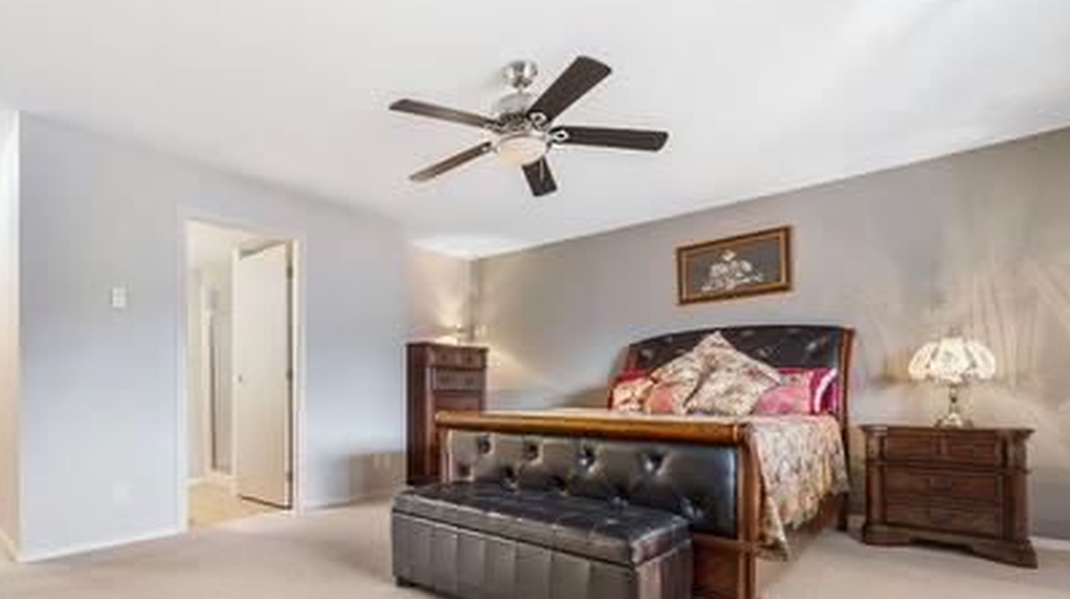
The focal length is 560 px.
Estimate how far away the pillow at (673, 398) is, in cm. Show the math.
Endpoints: (646, 411), (696, 387)
Real size ≈ 40.1 cm
Size in pixels = √((696 - 646)² + (411 - 387)²) = 55 px
Depth = focal length × real size / size in pixels = 560 × 40.1 / 55 = 408.3 cm
